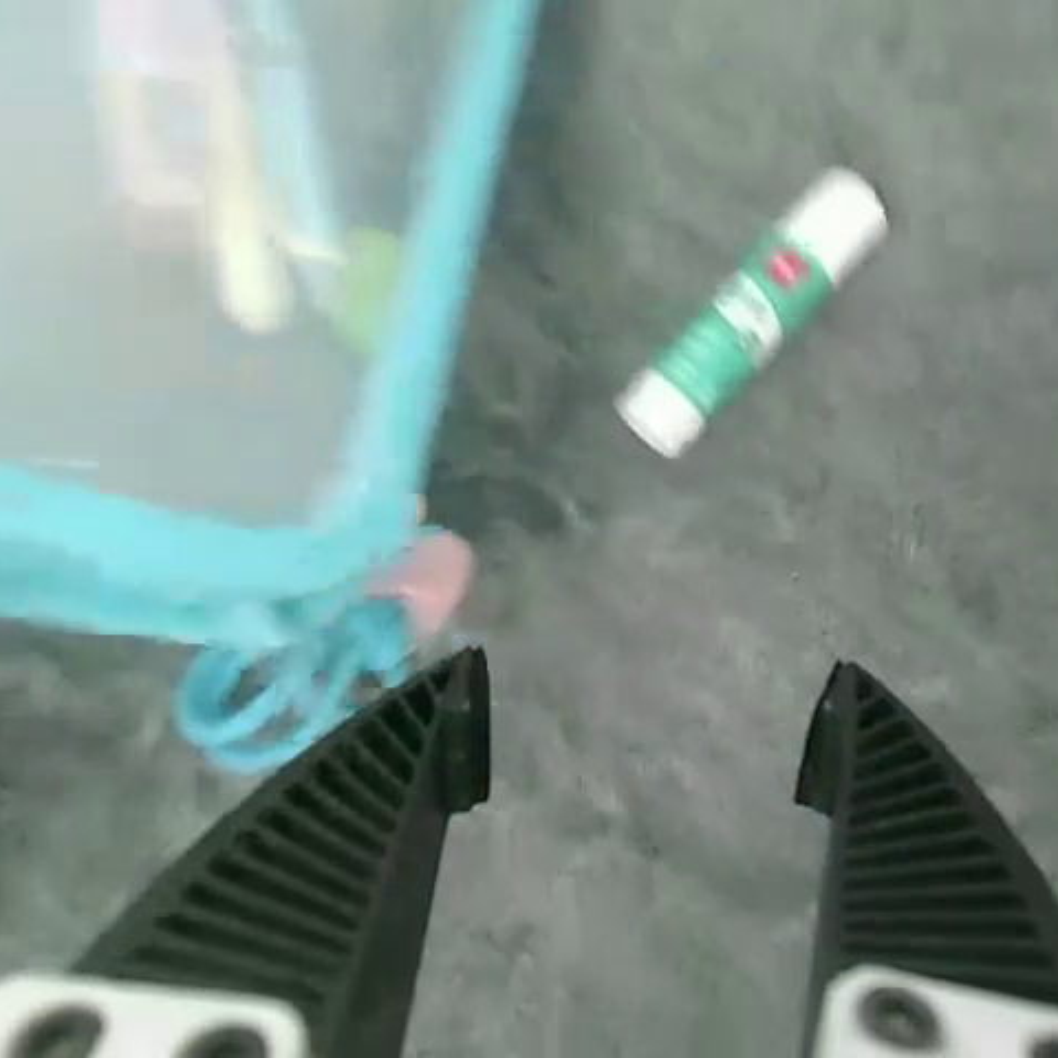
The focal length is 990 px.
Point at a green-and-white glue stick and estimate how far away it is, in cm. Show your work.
Pixel: (825, 236)
Endpoints: (642, 436), (869, 186)
Span in the image = √((869 − 642)² + (436 − 186)²) = 338 px
Actual span ≈ 9.6 cm
Depth = focal length × actual span / span in the image = 990 × 9.6 / 338 = 28.1 cm
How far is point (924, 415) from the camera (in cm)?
27.2
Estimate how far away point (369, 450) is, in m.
0.189
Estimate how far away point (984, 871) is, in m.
0.093
